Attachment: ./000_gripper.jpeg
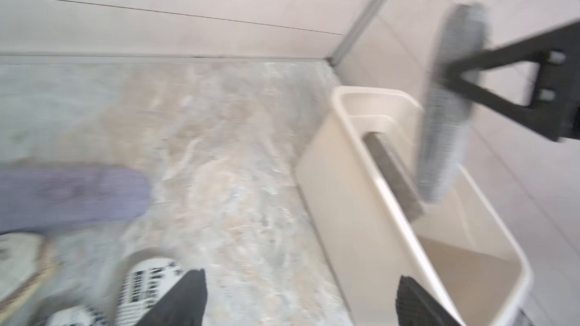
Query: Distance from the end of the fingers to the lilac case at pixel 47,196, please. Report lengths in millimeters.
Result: 304
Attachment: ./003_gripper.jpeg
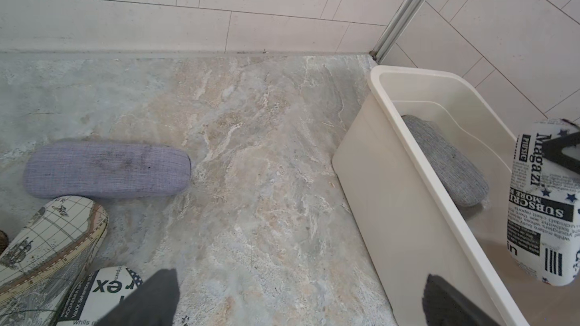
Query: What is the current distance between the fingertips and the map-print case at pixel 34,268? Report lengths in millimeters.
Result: 268
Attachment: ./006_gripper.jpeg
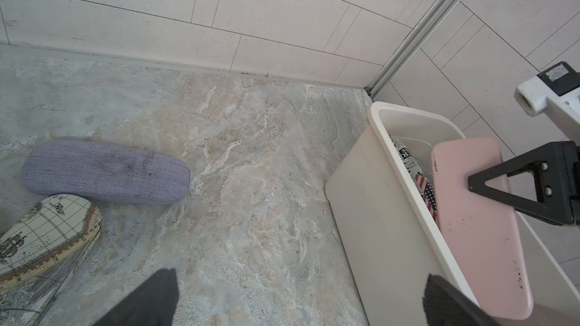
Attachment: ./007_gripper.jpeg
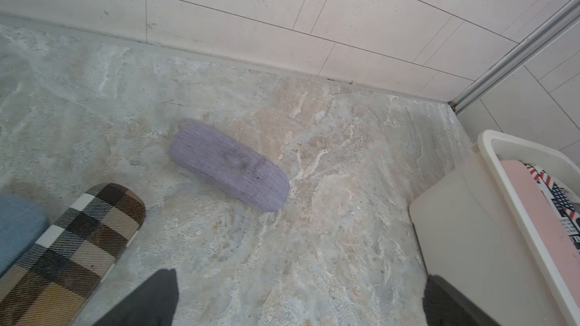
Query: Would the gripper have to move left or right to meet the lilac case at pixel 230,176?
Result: left
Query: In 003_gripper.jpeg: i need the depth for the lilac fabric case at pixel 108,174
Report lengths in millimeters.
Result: 290
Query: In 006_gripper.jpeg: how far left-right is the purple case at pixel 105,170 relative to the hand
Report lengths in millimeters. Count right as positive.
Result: -219
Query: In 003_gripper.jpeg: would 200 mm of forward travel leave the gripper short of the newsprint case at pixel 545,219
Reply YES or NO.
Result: NO
